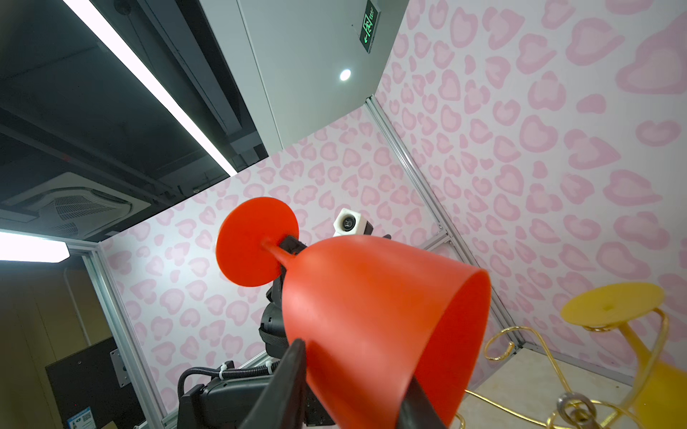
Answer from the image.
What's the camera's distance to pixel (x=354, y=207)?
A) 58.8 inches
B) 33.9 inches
B) 33.9 inches
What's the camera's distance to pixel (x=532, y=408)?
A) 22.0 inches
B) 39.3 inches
A) 22.0 inches
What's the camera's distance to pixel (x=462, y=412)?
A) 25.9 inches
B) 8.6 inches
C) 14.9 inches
A) 25.9 inches
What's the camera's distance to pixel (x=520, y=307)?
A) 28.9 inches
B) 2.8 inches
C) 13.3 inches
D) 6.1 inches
A) 28.9 inches
